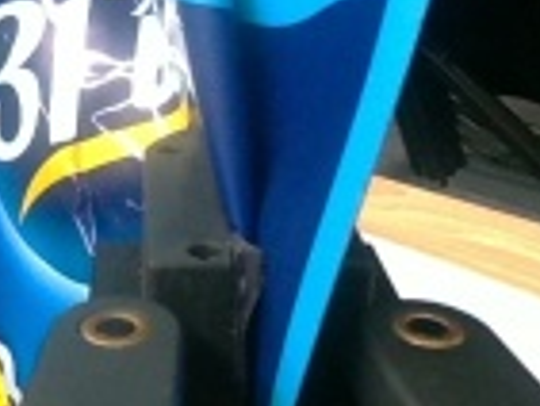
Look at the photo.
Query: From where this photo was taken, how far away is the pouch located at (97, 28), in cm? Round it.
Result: 13
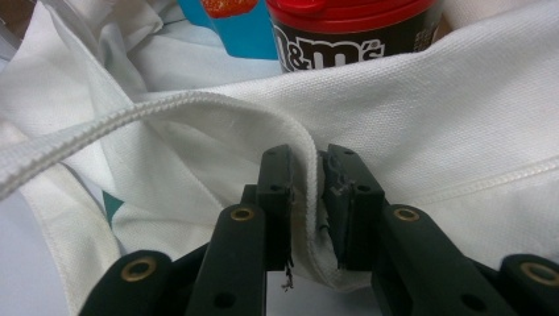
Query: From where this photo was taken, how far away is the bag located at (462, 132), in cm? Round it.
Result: 11
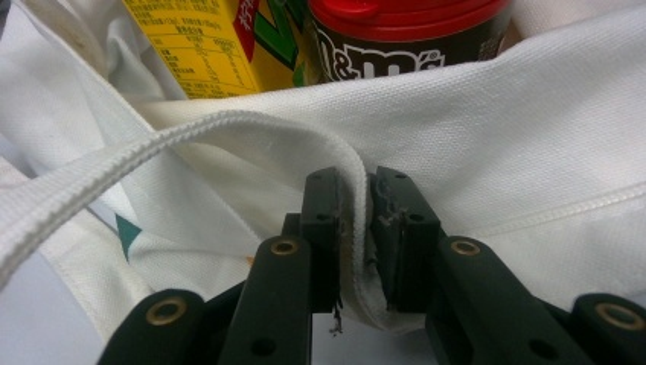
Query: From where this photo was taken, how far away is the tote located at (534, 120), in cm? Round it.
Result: 10
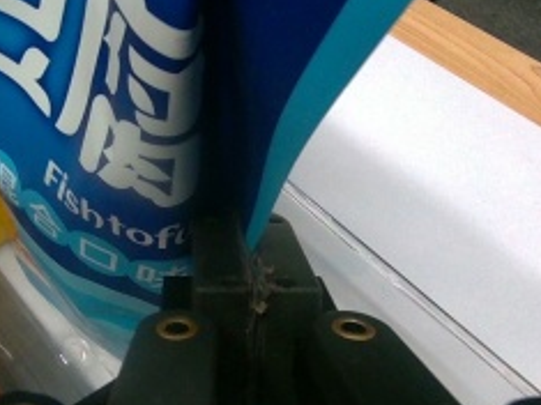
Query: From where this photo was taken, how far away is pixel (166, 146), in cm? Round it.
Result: 8
